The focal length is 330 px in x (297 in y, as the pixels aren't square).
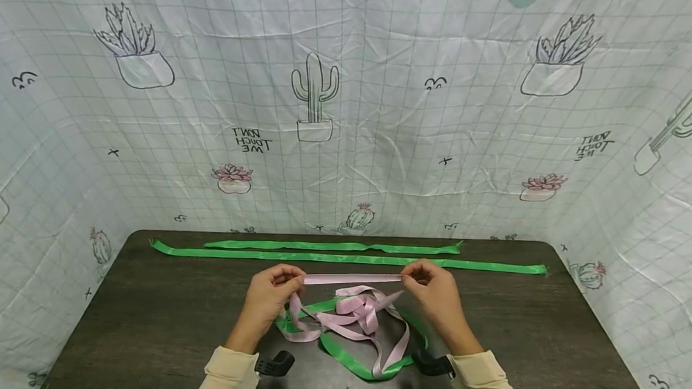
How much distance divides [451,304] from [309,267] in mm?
300

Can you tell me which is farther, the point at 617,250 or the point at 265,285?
the point at 617,250

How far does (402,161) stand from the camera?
2.008ft

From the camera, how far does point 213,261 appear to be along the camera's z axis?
0.698 meters

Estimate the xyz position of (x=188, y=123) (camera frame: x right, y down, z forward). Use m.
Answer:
(-0.264, -0.132, 0.543)

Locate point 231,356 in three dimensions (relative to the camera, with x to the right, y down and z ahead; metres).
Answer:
(-0.155, 0.243, 0.441)

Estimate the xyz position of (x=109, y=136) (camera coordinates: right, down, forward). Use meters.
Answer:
(-0.411, -0.111, 0.555)

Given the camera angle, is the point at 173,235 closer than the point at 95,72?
No

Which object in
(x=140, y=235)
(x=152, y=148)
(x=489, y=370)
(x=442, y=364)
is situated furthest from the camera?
(x=140, y=235)

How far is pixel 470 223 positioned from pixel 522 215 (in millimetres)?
104

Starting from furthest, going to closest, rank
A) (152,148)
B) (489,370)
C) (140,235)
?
(140,235)
(152,148)
(489,370)

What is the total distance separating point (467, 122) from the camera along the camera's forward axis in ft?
1.844

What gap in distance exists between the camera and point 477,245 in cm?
77.7

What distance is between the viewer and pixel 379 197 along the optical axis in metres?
0.690

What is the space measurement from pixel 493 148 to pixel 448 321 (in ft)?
1.110

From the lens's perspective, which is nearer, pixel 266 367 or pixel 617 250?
pixel 266 367

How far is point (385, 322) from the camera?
2.116ft

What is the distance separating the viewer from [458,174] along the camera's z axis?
25.66 inches

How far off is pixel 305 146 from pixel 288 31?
20.4 cm

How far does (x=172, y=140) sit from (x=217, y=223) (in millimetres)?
250

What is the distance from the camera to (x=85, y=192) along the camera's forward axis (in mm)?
583

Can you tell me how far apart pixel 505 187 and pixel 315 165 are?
0.371m

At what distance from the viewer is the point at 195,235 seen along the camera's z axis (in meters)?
0.760
